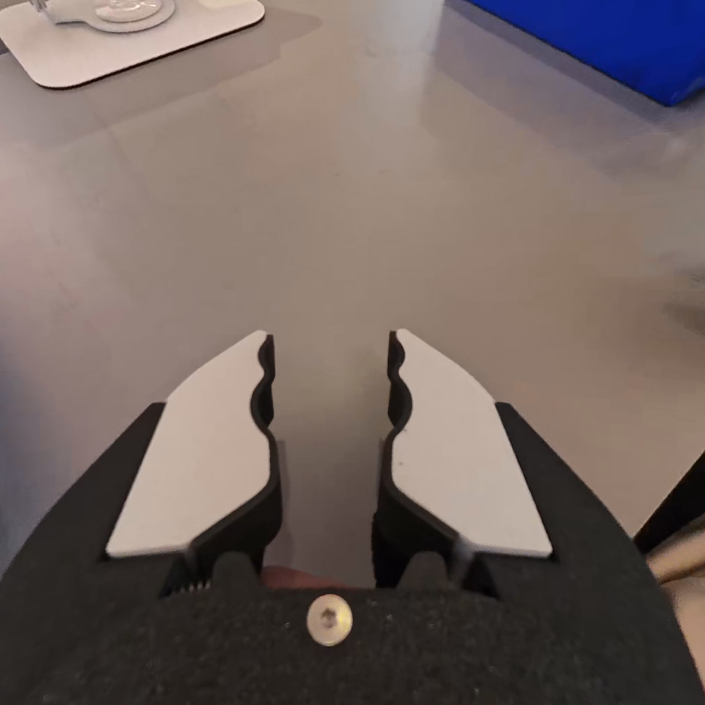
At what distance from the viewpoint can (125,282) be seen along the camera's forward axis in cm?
21.6

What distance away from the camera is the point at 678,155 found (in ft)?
0.968

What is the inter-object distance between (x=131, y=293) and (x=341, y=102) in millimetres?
231

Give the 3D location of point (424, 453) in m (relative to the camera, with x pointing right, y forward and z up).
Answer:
(0.015, 0.079, -0.021)

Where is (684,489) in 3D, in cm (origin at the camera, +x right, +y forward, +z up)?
(26.0, 30.4, -10.8)

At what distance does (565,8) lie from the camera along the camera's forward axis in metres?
0.338

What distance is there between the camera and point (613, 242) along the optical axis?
25.0 centimetres

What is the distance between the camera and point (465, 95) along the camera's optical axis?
0.323 metres

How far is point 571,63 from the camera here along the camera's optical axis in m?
0.352

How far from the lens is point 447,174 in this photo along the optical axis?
0.274 metres

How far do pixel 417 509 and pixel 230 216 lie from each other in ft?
0.771

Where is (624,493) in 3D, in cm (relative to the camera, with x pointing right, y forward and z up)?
(12.4, 17.6, -6.5)

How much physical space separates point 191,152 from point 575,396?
301 mm

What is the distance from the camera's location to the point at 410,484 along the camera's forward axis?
72mm

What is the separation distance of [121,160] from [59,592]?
30.6 cm

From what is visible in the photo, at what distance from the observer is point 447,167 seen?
0.912 feet
